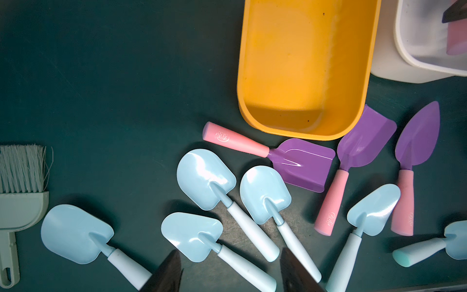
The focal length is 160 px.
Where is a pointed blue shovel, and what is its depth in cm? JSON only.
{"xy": [193, 232], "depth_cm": 25.0}
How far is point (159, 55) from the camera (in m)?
0.237
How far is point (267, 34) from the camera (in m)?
0.247
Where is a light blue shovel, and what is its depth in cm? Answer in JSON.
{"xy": [76, 235], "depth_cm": 23.1}
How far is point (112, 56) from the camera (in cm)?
23.1
